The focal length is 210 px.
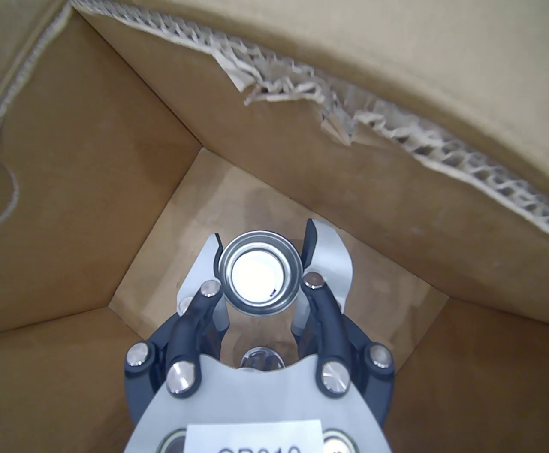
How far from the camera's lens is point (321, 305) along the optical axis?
77 millimetres

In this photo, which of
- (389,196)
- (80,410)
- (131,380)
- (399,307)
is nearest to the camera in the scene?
(131,380)

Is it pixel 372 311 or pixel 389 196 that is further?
pixel 372 311

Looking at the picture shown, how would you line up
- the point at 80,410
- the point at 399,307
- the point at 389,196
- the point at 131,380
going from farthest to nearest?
the point at 399,307 → the point at 80,410 → the point at 389,196 → the point at 131,380

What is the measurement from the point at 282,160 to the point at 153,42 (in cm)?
8.7

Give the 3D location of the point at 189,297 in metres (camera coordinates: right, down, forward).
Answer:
(-0.034, 0.031, 0.087)

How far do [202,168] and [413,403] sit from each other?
28.4 cm

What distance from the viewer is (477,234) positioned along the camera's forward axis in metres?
0.08

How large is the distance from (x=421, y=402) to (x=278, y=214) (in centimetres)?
18.6

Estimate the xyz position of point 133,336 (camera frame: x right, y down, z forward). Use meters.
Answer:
(-0.147, 0.119, 0.218)

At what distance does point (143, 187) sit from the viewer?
0.20 meters

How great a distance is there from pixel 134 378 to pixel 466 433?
0.554 ft

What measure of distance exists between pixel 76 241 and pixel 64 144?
0.285 ft

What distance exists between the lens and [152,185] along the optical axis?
212mm

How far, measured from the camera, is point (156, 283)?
22.6cm

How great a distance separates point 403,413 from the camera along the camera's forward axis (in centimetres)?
15.0

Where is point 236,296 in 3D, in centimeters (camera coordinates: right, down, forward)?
(-1.6, 3.4, 9.9)

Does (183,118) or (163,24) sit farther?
(183,118)

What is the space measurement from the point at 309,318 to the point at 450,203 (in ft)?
0.23

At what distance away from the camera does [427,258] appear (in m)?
0.13

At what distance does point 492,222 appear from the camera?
68 millimetres

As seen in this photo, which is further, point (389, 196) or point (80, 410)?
point (80, 410)

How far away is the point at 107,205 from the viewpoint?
181mm
